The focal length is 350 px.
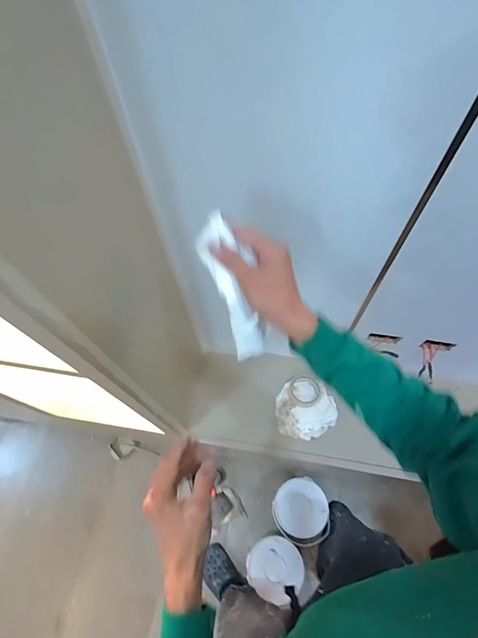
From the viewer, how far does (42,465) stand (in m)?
1.453

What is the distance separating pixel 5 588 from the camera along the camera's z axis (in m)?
1.272

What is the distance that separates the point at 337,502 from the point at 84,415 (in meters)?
0.985

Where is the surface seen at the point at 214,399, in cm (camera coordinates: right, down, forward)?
(-6.9, 23.1, 100.2)

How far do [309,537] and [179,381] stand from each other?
0.694 m

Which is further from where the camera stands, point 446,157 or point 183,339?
point 183,339

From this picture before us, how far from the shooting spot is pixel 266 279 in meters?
0.391

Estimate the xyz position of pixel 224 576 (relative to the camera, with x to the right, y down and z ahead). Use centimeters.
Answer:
(-4.9, 89.2, 121.6)

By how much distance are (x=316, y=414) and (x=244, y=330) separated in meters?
0.636

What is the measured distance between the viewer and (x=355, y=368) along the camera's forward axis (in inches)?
15.51

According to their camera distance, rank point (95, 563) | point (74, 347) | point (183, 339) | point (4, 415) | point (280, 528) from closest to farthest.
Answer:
point (74, 347), point (183, 339), point (280, 528), point (95, 563), point (4, 415)

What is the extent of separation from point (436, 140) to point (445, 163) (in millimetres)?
31

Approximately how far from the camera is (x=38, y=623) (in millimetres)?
1206

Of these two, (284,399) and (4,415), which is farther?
(4,415)

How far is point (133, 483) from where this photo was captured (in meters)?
1.434

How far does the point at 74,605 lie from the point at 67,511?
305mm

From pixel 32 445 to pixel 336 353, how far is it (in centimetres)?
154.7

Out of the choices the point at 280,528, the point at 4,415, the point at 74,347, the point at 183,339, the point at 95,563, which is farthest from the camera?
the point at 4,415

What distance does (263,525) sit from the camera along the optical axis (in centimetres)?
134.9

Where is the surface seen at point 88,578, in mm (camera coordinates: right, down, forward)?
(-546, 939, 1272)

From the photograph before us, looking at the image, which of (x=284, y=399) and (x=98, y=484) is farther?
(x=98, y=484)

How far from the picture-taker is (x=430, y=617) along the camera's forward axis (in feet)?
0.879

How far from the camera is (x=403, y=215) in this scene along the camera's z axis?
529 millimetres
